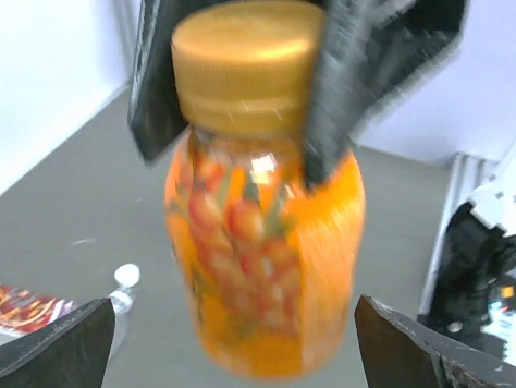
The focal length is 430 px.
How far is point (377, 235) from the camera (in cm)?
68.6
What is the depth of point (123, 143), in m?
0.839
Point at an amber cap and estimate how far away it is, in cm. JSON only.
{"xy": [244, 53], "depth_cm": 8.6}
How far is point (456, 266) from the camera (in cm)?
57.4
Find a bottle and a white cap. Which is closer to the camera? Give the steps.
Bottle: at (266, 247), depth: about 10.9 cm
White cap: at (126, 275), depth: about 61.9 cm
Depths: 10.9 < 61.9
Closer to the camera: bottle
